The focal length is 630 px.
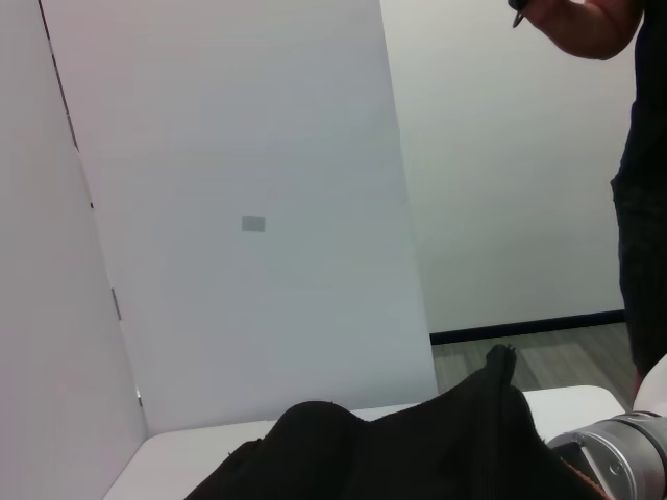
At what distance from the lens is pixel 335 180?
2.668ft

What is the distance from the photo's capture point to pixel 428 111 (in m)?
2.57

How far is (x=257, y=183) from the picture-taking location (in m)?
0.82

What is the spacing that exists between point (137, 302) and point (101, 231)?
105 millimetres

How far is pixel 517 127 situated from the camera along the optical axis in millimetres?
2584

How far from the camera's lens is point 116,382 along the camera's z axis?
83.6 centimetres

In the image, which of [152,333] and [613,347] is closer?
[152,333]

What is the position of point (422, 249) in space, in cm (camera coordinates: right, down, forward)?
(41.7, -1.5, 275.4)

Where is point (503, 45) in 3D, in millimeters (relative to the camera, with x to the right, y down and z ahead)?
(690, -811, 2495)

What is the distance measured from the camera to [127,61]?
2.583ft

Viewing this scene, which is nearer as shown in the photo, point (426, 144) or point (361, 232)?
point (361, 232)

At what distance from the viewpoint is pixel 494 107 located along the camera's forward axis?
2561 millimetres

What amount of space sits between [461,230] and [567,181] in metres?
0.47

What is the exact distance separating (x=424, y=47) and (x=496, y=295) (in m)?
1.11

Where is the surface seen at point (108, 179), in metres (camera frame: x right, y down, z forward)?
(-0.279, -0.094, 0.819)

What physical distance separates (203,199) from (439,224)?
2.00m

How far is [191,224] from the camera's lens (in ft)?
2.72

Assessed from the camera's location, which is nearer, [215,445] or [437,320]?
[215,445]

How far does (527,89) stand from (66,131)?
2136 mm

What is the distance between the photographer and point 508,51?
2501 mm

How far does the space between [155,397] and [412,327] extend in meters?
0.37
